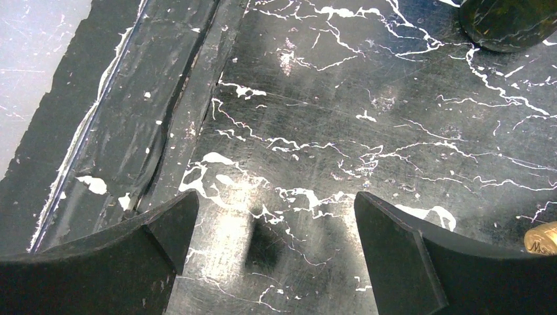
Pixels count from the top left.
Q: What is the depth gap between the gripper fingertips and the greenish wine bottle at <507, 25>, along the approach direction only in centimeters? Digits only.
A: 13.2
Q: Please report the left/right offset of the greenish wine bottle at <507, 25> from the gripper. [centimeters]
A: right by 17.7
Q: I need the distance between the fingertips and the gold cap at <540, 237>. [centimeters] Digits only.
A: 15.9
